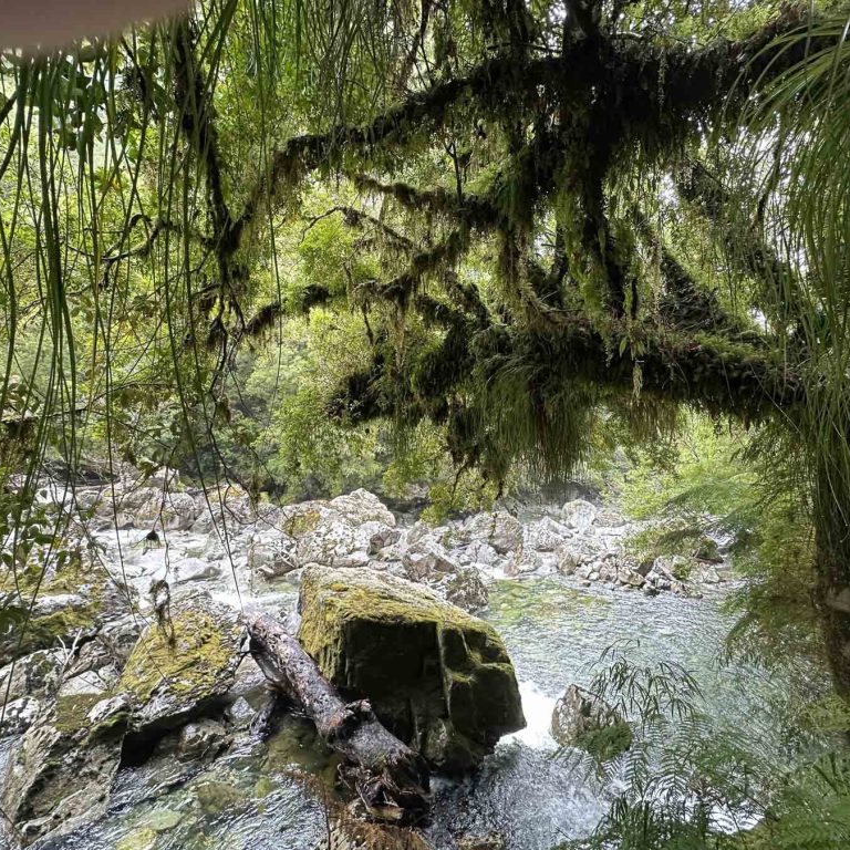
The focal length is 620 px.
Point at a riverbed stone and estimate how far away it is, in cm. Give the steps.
Pixel: (412, 662)
Edge pixels: (302, 576), (507, 733)
Size in pixels = sqrt((507 - 302)^2 + (733 - 576)^2) = 258 px
Real size ≈ 195.0 cm
Depth = focal length * real size / size in pixels = 620 * 195.0 / 258 = 468.6 cm
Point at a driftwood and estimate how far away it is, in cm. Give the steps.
Pixel: (343, 727)
Edge pixels: (248, 617), (421, 816)
Size in pixels = sqrt((421 - 248)^2 + (816 - 617)^2) = 264 px
Real size ≈ 177.3 cm
Depth = focal length * real size / size in pixels = 620 * 177.3 / 264 = 416.4 cm
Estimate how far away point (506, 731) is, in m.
4.655
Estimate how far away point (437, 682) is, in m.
4.643
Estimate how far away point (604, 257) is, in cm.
292.8
